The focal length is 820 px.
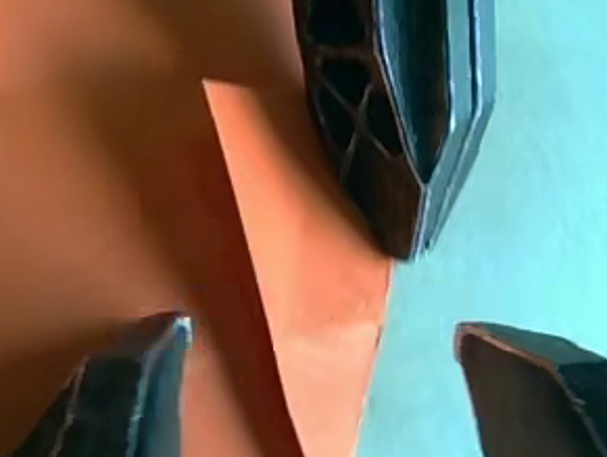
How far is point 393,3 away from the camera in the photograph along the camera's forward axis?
0.386ft

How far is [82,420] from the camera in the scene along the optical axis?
7.2 cm

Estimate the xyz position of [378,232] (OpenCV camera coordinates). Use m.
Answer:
(0.013, 0.001, 0.140)

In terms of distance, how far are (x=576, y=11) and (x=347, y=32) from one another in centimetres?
13.6

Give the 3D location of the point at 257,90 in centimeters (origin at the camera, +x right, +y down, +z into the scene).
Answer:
(-0.8, -2.3, 13.5)

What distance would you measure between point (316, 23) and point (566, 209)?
94 millimetres

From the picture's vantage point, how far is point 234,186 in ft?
0.409

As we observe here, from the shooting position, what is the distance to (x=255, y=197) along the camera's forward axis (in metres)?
0.127

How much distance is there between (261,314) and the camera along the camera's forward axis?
0.125 m

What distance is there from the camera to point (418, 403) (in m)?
0.137

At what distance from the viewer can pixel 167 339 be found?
0.091m

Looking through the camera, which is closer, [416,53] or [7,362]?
[7,362]

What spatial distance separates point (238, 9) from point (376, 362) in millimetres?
68

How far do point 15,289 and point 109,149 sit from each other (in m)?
0.027

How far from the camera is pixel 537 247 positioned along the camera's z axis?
7.10 inches

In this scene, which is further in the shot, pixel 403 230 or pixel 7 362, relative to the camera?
pixel 403 230

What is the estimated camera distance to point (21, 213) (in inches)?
4.25

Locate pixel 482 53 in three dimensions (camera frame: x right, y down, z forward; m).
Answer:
(0.027, -0.027, 0.126)

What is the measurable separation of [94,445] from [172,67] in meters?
0.080

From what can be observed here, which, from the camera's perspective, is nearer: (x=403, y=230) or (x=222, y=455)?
(x=222, y=455)

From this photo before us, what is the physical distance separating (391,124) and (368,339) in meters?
0.036
